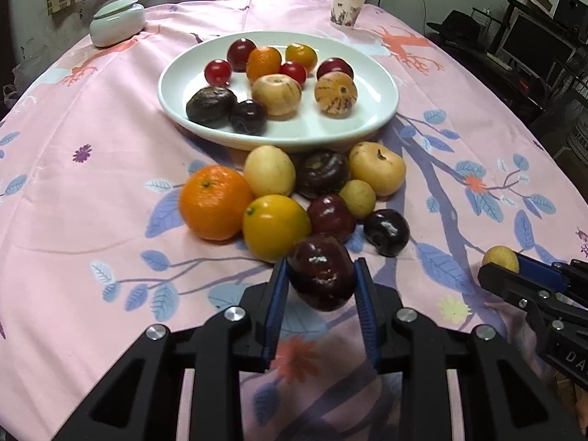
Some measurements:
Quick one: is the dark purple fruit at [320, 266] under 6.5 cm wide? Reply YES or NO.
YES
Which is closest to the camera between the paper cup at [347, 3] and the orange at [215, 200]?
The orange.
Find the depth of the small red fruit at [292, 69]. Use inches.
It's 10.3 in away.
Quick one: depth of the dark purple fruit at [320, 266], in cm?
Roughly 10.2 cm from the viewpoint.
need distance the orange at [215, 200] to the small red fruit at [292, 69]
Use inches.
7.3 in
